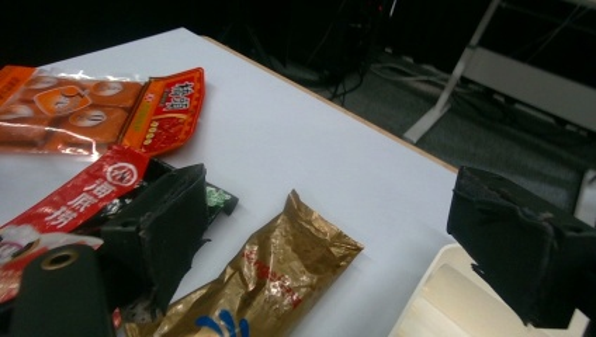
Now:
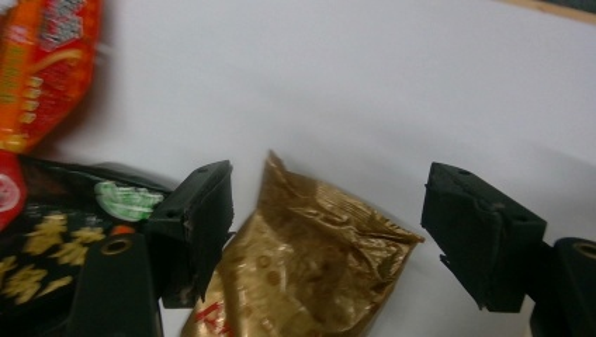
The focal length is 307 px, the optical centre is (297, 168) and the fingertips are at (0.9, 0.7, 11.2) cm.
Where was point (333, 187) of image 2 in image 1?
[321, 217]
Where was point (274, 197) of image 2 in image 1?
[291, 212]
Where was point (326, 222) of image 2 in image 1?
[314, 232]
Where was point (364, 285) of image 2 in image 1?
[330, 263]
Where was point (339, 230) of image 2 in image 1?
[320, 237]
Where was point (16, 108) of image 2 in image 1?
[140, 134]
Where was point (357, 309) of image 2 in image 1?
[325, 271]
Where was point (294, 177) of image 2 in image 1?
[302, 206]
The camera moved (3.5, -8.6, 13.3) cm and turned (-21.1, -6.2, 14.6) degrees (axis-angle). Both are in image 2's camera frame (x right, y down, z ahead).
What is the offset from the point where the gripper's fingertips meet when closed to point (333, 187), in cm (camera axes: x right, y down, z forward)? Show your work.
Same point in image 1: (321, 217)
Lens distortion: small
With the camera's turn undone = (321, 217) rotated by (21.1, 6.2, -14.6) degrees = (353, 91)
Parallax in y = 91 - 187 = -96 px
Pixels from centre = 91 - 168 = -77 px
Depth = (focal length * move down - pixels from centre * move ahead) / parallax = (307 * (-8.6) - (-77) * 13.3) / (-96) = (-2640.2 - (-1024.1)) / (-96) = -1616.1 / (-96) = 16.8 cm
Right of the camera = (x - centre x) * depth / focal length = (333 - 297) * 16.8 / 307 = 2.0 cm
Down from the camera = (y - centre y) * depth / focal length = (187 - 168) * 16.8 / 307 = 1.0 cm
From the fingertips = (right, down, depth) - fingertips = (2.0, 1.0, 16.8) - (0.9, 0.7, 11.2) = (1.1, 0.3, 5.6) cm
Between the fingers? no
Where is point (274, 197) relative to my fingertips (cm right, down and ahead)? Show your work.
Same point in image 1: (291, 212)
Lens distortion: small
With the camera's turn undone = (291, 212) rotated by (21.1, 6.2, -14.6) degrees = (321, 94)
Parallax in y = 94 - 197 = -103 px
Pixels from centre = 94 - 168 = -74 px
Depth = (focal length * move down - pixels from centre * move ahead) / parallax = (307 * (-8.6) - (-74) * 13.3) / (-103) = (-2640.2 - (-984.2)) / (-103) = -1656 / (-103) = 16.1 cm
Right of the camera = (x - centre x) * depth / focal length = (274 - 297) * 16.1 / 307 = -1.2 cm
Down from the camera = (y - centre y) * depth / focal length = (197 - 168) * 16.1 / 307 = 1.5 cm
From the fingertips = (right, down, depth) - fingertips = (-1.2, 1.5, 16.1) - (0.9, 0.7, 11.2) = (-2.1, 0.8, 4.9) cm
Between the fingers? no
